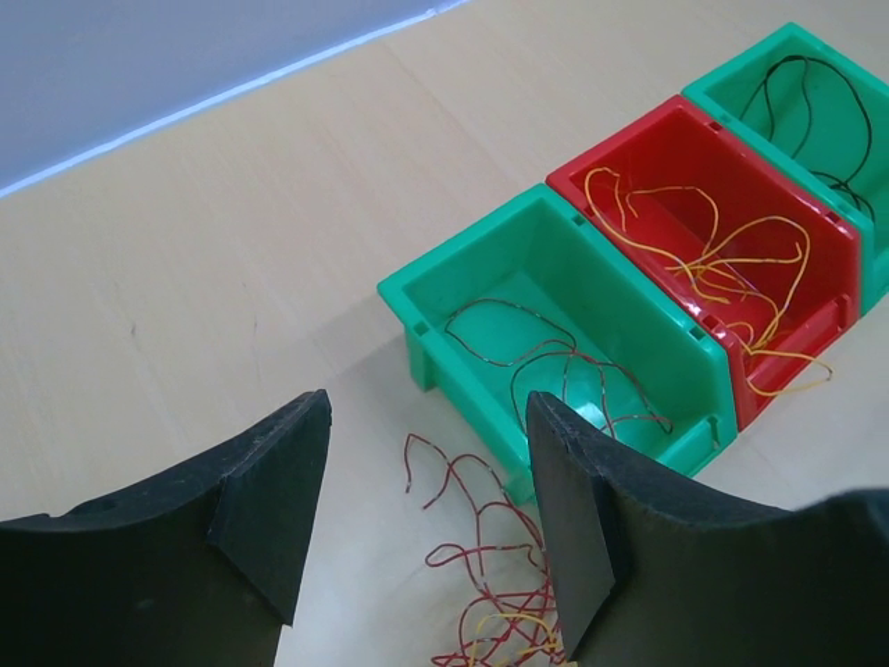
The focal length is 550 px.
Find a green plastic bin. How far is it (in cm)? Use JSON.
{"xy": [535, 256], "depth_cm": 35.4}
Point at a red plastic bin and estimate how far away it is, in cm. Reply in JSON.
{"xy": [674, 146], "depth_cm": 36.2}
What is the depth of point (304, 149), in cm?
42.3
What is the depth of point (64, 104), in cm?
38.4
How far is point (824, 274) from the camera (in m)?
0.328
